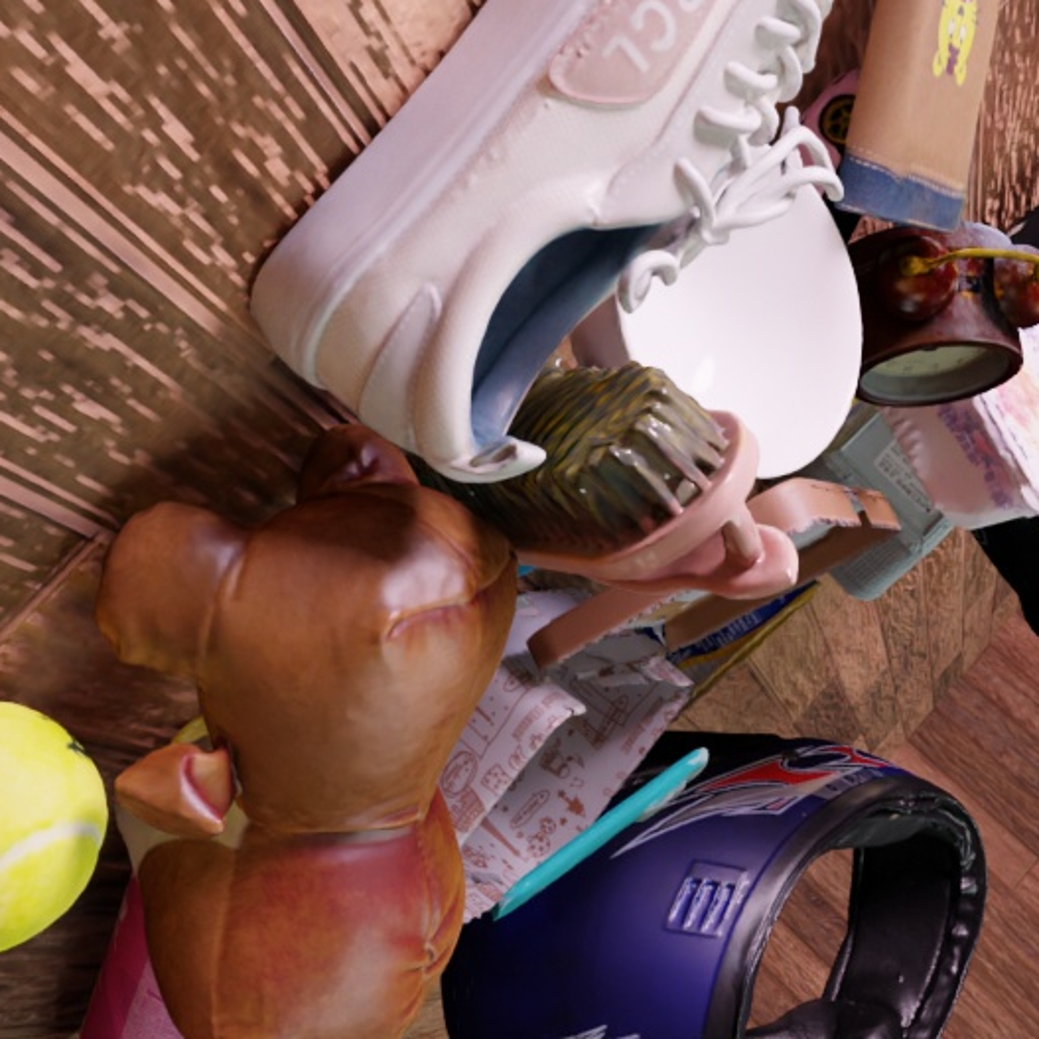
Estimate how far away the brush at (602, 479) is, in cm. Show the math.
Edges: (411, 459), (788, 534)
Physical span across the view ≈ 11.4 cm
Apparent span = √((788 − 411)² + (534 − 459)²) = 384 px
Focal length ≈ 1810 px
Depth = focal length × physical span / apparent span = 1810 × 11.4 / 384 = 53.7 cm
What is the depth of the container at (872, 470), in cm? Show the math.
Edges: (858, 405), (869, 600)
Physical span across the view ≈ 10.7 cm
Apparent span = √((869 − 858)² + (600 − 405)²) = 195 px
Depth = focal length × physical span / apparent span = 1810 × 10.7 / 195 = 99.3 cm
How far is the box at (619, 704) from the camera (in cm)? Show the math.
Edges: (464, 918), (891, 509)
Physical span across the view ≈ 25.9 cm
Apparent span = √((891 − 464)² + (918 − 509)²) = 591 px
Depth = focal length × physical span / apparent span = 1810 × 25.9 / 591 = 79.3 cm
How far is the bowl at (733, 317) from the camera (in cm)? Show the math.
Edges: (580, 361), (831, 210)
Physical span across the view ≈ 10.1 cm
Apparent span = √((831 − 580)² + (361 − 210)²) = 293 px
Depth = focal length × physical span / apparent span = 1810 × 10.1 / 293 = 62.4 cm
